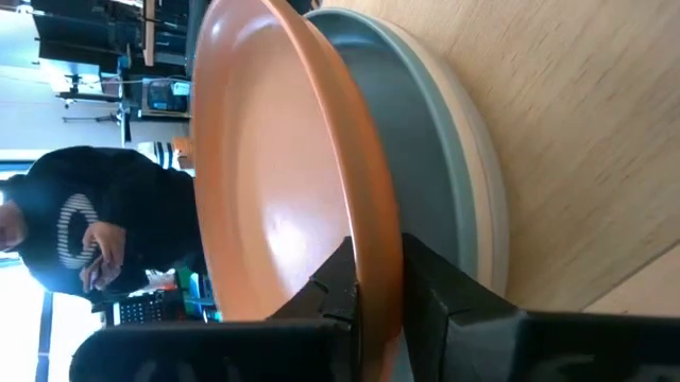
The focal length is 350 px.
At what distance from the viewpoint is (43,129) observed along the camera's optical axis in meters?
3.587

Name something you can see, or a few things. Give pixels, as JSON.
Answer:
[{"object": "grey-green", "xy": [426, 126]}]

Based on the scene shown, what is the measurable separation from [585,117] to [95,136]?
15.437 ft

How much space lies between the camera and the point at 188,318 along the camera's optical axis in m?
2.376

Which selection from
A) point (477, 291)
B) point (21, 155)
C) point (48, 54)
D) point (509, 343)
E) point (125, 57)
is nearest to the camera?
point (509, 343)

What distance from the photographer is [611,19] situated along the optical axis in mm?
88

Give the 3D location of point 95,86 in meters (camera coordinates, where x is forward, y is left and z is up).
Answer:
(3.042, 2.246, 0.937)

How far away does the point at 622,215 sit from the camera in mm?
90

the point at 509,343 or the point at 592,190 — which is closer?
the point at 509,343

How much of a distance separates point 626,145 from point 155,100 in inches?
161.63

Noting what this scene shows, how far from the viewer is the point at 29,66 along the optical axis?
3.426 metres

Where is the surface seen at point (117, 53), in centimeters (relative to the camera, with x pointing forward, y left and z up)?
(304.3, 204.8, 123.2)

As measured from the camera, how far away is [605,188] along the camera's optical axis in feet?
0.306

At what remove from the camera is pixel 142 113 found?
11.512 feet

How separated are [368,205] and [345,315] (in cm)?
2.5

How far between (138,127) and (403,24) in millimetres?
4280

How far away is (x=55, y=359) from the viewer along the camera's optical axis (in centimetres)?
287.8
